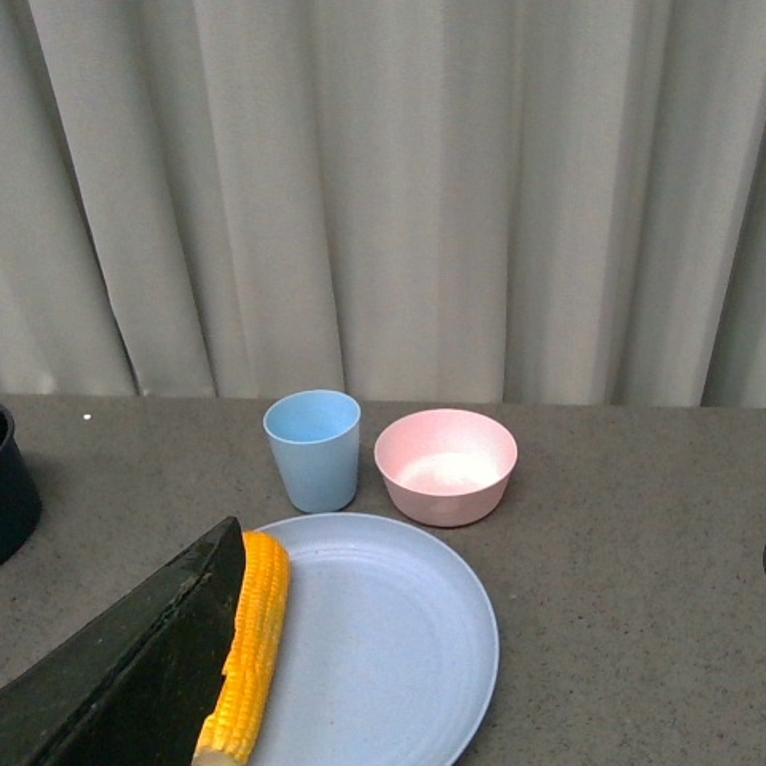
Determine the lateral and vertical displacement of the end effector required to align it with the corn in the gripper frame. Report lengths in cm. Adjust 11.9 cm to the left and 25.2 cm down.
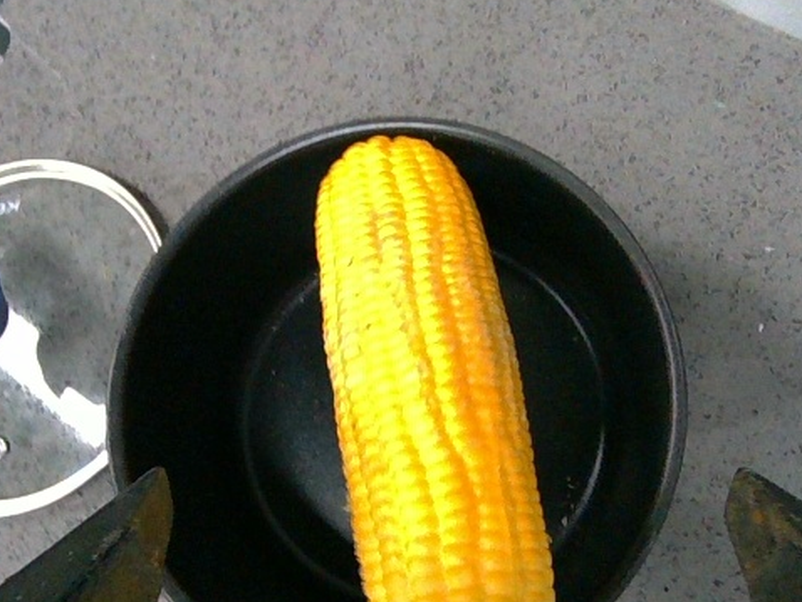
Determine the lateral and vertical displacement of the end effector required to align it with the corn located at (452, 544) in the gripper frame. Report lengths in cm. Adjust 0.8 cm to the right and 4.3 cm down.
